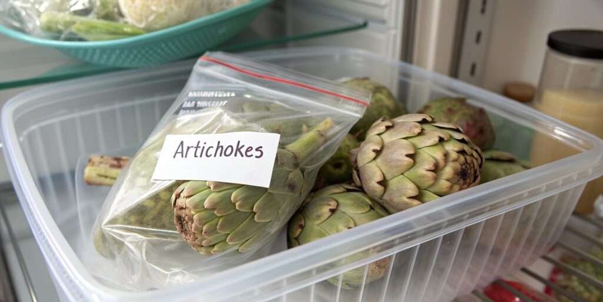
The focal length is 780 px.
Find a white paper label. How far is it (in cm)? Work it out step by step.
Position in the image: (219, 158)
Edges: (157, 160), (275, 156)
Apparent size = sqrt((275 - 157)^2 + (160 - 156)^2) = 118 px
Real size ≈ 10.1 cm
Depth = focal length * real size / apparent size = 780 * 10.1 / 118 = 66.8 cm
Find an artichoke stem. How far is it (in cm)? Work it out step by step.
Position in the image: (310, 141)
Edges: (294, 154), (332, 121)
Apparent size = sqrt((332 - 294)^2 + (154 - 121)^2) = 50 px
Real size ≈ 4.6 cm
Depth = focal length * real size / apparent size = 780 * 4.6 / 50 = 71.8 cm
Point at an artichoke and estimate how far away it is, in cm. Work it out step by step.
Position in the image: (246, 203)
Edges: (183, 237), (331, 124)
Apparent size = sqrt((331 - 183)^2 + (237 - 124)^2) = 186 px
Real size ≈ 15.5 cm
Depth = focal length * real size / apparent size = 780 * 15.5 / 186 = 65.0 cm
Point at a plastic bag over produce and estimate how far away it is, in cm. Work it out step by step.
Position in the image: (218, 204)
Edges: (100, 277), (329, 81)
Apparent size = sqrt((329 - 100)^2 + (277 - 81)^2) = 301 px
Real size ≈ 26.5 cm
Depth = focal length * real size / apparent size = 780 * 26.5 / 301 = 68.7 cm
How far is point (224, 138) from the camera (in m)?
0.674
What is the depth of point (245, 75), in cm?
80.3
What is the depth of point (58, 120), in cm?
86.1
